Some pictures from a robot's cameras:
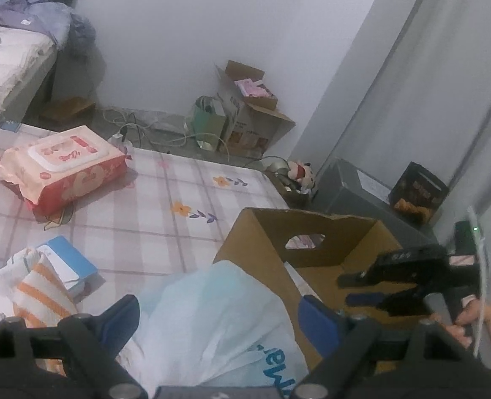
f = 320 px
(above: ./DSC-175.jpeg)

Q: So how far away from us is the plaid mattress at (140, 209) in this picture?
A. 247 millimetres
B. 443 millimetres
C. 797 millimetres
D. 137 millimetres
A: B
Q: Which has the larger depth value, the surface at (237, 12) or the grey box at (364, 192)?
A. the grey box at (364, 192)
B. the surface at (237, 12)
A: B
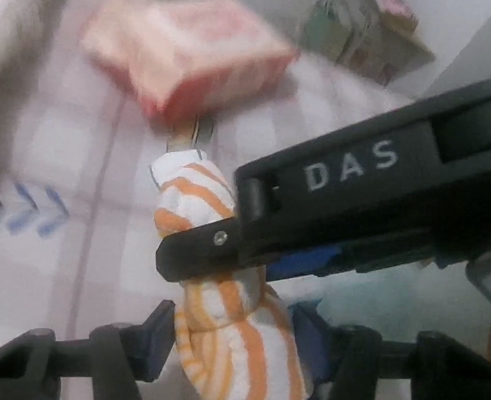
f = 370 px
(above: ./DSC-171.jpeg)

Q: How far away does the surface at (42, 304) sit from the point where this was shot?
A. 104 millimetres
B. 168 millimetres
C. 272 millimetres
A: B
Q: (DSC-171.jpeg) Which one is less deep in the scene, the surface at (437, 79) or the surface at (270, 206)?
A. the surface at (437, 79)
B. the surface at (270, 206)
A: B
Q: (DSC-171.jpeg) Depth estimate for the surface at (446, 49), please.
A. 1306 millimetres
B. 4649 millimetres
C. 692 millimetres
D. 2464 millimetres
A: A
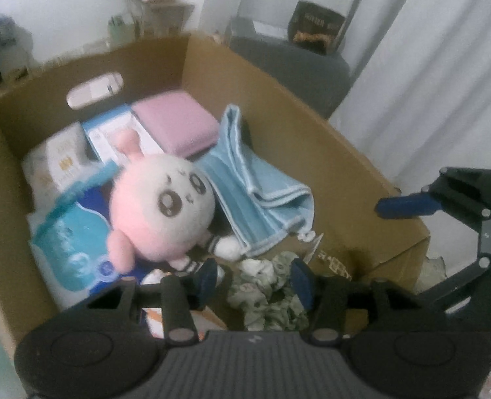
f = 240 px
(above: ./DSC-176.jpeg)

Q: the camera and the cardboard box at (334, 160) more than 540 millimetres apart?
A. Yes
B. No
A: B
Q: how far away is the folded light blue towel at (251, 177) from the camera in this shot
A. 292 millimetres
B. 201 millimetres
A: B
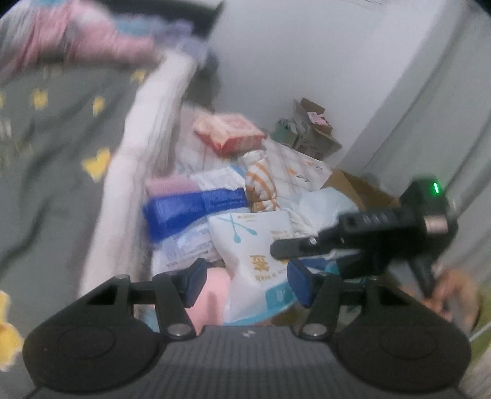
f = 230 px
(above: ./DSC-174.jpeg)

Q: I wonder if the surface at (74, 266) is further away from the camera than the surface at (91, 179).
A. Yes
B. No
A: B
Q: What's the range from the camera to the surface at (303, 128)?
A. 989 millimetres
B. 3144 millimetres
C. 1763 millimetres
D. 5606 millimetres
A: C
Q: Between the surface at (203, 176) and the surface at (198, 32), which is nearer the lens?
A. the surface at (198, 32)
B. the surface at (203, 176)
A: B
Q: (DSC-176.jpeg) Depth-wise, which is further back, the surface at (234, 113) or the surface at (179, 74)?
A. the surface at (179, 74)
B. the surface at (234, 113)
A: A
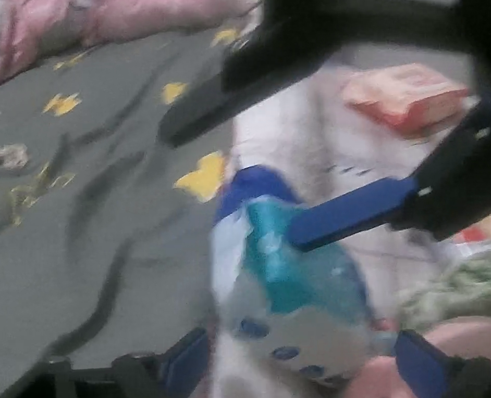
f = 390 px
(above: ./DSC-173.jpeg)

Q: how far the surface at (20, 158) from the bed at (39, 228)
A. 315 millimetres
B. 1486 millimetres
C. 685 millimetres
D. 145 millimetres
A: D
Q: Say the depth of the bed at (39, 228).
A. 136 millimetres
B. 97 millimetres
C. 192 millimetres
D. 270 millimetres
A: D
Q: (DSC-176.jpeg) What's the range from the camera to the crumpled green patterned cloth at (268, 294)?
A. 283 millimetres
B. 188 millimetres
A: B
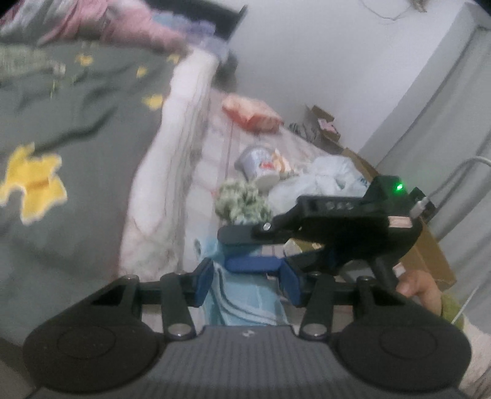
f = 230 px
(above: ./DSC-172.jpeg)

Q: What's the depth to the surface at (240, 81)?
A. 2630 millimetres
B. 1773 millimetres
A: B
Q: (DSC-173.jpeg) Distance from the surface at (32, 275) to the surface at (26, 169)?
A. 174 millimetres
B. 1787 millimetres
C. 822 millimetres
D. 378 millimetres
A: A
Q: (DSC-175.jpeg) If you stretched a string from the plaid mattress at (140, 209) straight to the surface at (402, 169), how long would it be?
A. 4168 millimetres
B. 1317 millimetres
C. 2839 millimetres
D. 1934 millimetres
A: B
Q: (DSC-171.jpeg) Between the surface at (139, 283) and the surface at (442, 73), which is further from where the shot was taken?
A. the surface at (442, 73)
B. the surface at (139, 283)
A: A
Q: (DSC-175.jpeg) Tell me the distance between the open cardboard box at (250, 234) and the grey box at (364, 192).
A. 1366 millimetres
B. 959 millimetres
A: B
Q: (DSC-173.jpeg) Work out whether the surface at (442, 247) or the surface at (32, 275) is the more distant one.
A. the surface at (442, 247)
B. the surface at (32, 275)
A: A
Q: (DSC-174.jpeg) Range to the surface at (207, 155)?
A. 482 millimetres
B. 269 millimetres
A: A
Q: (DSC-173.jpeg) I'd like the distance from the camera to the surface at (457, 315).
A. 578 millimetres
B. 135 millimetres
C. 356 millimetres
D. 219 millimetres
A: D
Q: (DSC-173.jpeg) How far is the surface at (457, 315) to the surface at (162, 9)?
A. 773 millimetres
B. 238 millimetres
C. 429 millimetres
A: A
